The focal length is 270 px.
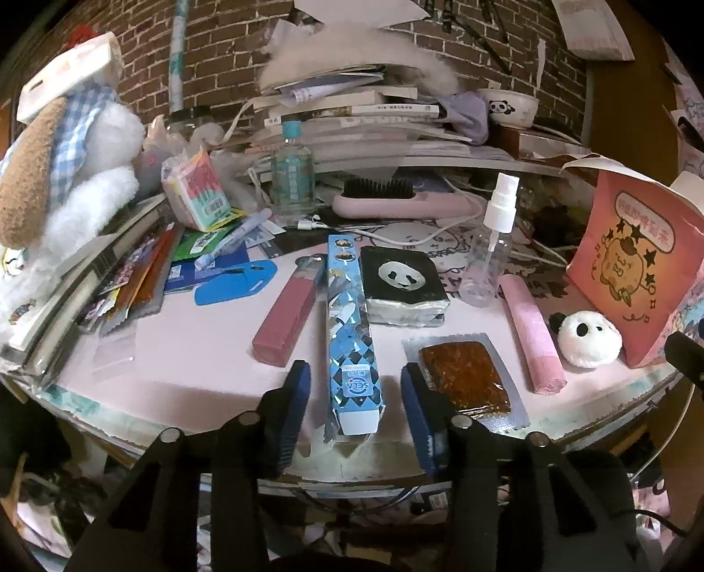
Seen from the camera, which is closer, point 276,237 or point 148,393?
point 148,393

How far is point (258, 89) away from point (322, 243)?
361mm

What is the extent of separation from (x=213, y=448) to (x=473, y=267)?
18.2 cm

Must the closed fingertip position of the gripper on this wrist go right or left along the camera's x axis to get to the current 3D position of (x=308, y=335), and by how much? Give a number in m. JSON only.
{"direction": "left", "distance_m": 0.026}

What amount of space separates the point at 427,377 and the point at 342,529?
2.026ft

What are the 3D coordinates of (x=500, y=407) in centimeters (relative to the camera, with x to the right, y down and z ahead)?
(7.9, 5.7, 12.0)

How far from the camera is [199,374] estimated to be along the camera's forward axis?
0.133 meters

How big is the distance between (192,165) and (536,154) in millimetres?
463

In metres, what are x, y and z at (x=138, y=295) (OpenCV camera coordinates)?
(-0.173, -0.004, 0.171)

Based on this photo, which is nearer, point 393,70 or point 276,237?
point 276,237

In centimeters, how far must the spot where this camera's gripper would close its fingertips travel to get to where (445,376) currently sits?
5.1

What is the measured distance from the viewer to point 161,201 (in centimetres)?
25.3

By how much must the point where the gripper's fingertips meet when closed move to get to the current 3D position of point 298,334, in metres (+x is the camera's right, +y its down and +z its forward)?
(-0.031, -0.014, 0.028)

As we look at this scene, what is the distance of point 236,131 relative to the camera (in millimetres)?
369

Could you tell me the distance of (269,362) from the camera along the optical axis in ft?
0.468

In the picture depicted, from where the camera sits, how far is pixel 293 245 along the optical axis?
0.814ft

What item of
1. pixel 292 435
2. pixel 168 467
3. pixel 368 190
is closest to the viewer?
pixel 168 467

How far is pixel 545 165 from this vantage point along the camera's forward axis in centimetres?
29.4

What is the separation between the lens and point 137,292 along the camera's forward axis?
17.2 centimetres

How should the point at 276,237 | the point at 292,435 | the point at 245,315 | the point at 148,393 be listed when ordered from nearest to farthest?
the point at 292,435, the point at 148,393, the point at 245,315, the point at 276,237

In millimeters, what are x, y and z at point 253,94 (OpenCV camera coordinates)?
(-242, -503, 492)

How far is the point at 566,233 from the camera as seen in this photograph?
0.907 ft

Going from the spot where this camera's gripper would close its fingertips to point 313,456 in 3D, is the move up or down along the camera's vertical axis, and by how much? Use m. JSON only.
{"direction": "down", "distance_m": 0.034}

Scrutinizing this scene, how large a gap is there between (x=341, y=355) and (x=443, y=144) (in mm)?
313

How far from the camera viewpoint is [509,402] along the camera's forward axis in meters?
0.122

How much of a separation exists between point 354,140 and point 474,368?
30.1 cm

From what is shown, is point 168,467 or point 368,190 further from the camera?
point 368,190
